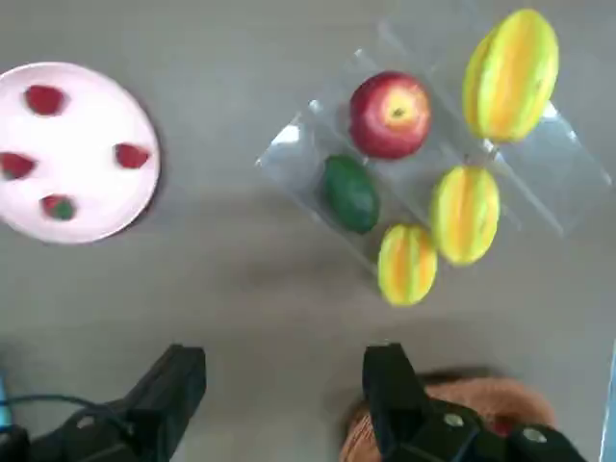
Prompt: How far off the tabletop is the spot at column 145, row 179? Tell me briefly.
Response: It's 1.5 centimetres up.

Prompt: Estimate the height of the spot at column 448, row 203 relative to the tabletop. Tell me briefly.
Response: Its height is 13.5 centimetres.

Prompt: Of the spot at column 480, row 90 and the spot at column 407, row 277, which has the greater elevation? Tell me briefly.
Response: It's the spot at column 480, row 90.

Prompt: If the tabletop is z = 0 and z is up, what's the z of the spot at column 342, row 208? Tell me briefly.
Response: Its height is 7.7 centimetres.

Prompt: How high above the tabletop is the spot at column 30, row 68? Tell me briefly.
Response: It's 1.9 centimetres up.

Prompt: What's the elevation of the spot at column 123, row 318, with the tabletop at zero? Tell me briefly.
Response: It's 0.0 centimetres up.

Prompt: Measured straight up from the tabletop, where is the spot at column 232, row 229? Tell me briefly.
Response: It's 0.0 centimetres up.

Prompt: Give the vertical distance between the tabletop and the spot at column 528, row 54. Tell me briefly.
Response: Its height is 20.8 centimetres.

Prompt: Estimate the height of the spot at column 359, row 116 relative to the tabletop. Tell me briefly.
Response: Its height is 14.9 centimetres.

